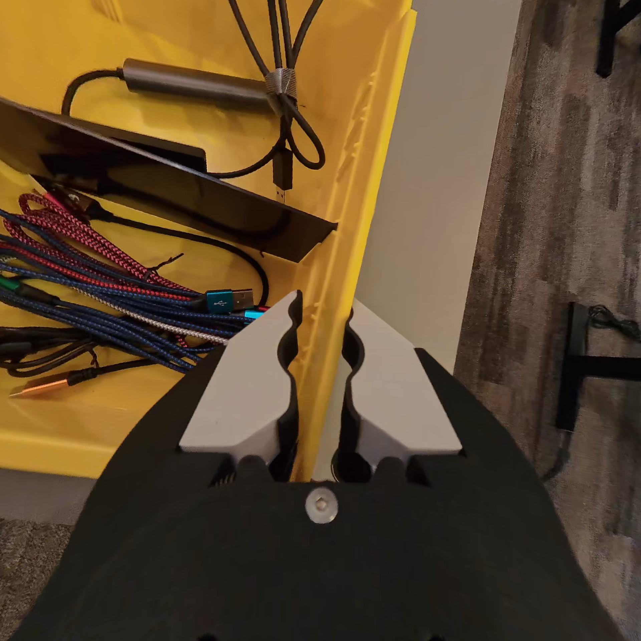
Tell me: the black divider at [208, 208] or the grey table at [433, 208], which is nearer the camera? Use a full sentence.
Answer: Of the two, the black divider at [208, 208] and the grey table at [433, 208], the one nearest the camera is the black divider.
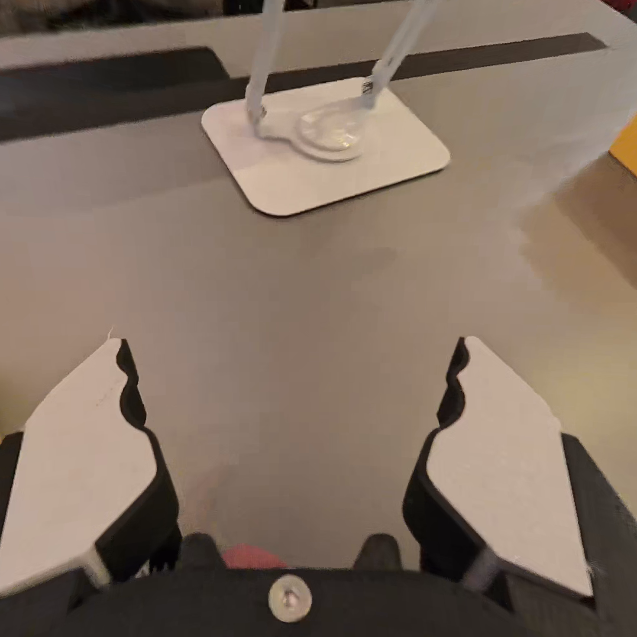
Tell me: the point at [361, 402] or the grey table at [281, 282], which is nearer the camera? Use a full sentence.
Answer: Of the two, the point at [361, 402] and the grey table at [281, 282], the one nearest the camera is the point at [361, 402].
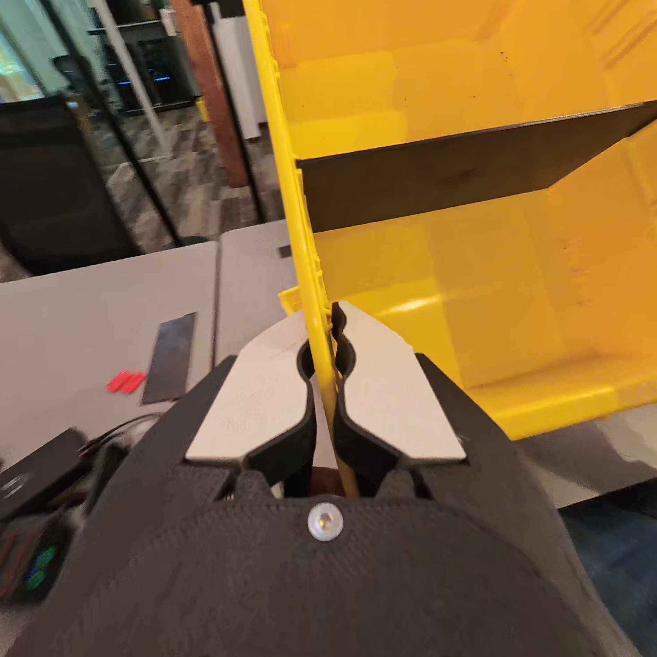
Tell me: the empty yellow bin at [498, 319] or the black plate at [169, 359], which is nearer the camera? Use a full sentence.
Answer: Of the two, the empty yellow bin at [498, 319] and the black plate at [169, 359], the one nearest the camera is the empty yellow bin.
